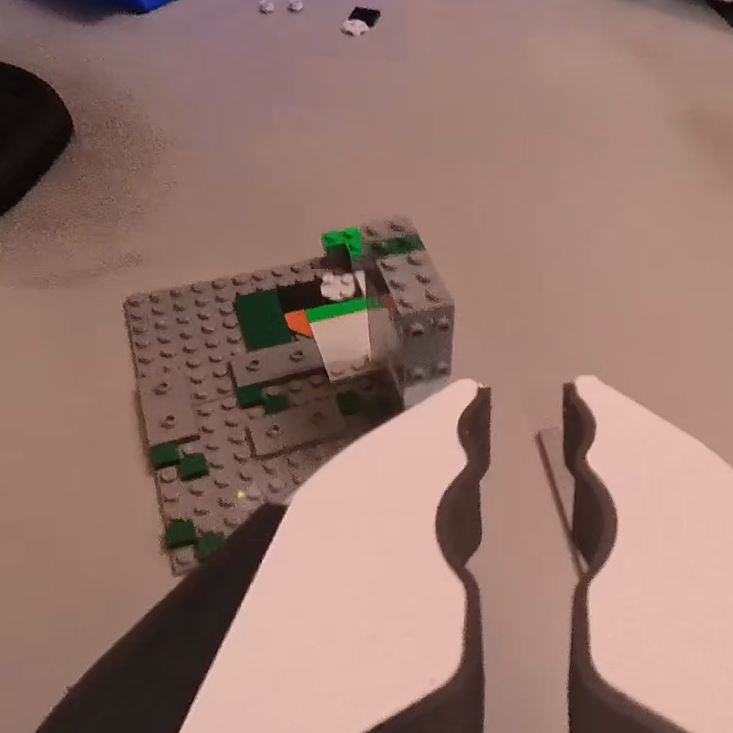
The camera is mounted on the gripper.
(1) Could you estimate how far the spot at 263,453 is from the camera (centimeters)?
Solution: 25.6
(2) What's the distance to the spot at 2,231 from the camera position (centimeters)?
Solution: 35.1
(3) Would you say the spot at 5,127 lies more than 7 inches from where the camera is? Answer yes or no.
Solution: Yes.
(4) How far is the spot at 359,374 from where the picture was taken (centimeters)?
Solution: 27.8
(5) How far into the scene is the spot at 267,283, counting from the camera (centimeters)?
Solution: 31.7
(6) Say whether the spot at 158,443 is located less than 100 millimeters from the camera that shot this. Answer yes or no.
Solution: No.
